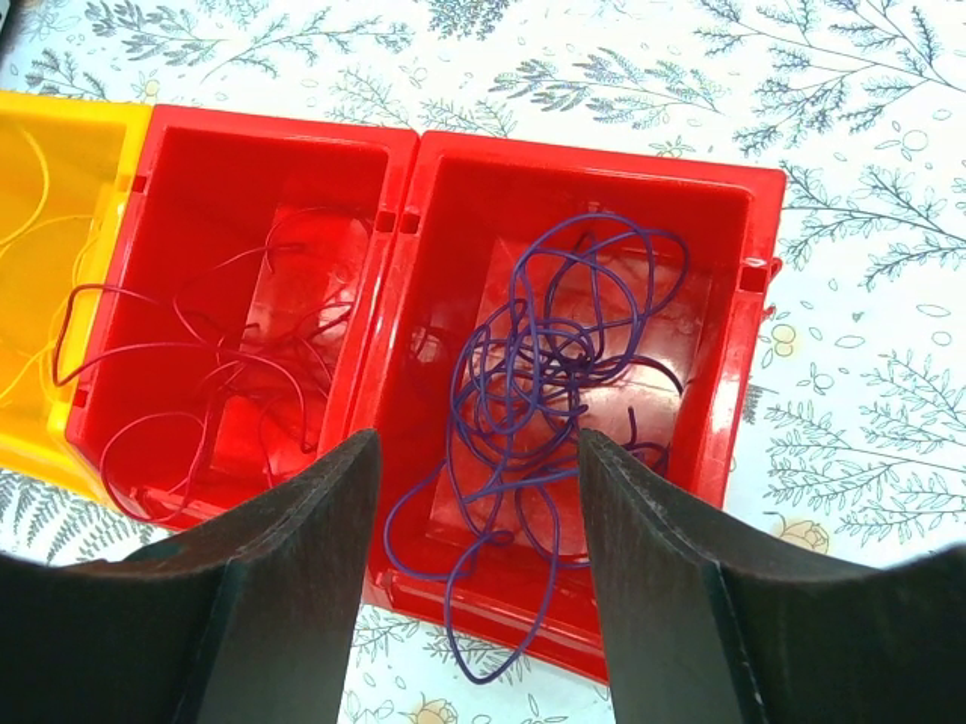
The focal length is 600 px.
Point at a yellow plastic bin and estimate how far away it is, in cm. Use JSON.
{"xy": [68, 151], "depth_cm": 29.2}
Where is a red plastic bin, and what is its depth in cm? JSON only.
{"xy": [227, 180], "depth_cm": 26.0}
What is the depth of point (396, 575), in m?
0.223
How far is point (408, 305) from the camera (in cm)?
20.2
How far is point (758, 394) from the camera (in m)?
0.242
